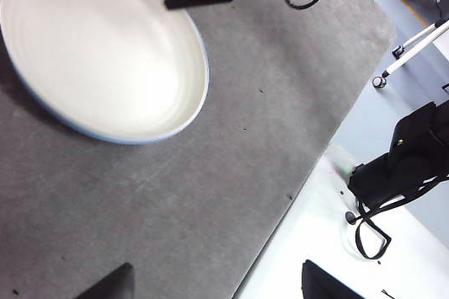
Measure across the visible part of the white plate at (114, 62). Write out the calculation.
Actual size ≈ 21.2 cm
Edge pixels: (12, 61), (206, 61)
Size in the image = 206 − 12 = 194 px
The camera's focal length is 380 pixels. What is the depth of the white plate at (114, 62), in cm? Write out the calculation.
Distance from the camera = focal length × actual size ÷ size in the image = 380 × 21.2 ÷ 194 = 41.5 cm
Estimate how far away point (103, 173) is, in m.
0.37
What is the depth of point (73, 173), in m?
0.36
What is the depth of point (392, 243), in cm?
55.0
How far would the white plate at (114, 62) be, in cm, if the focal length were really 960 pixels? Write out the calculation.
Distance from the camera = focal length × actual size ÷ size in the image = 960 × 21.2 ÷ 194 = 104.9 cm
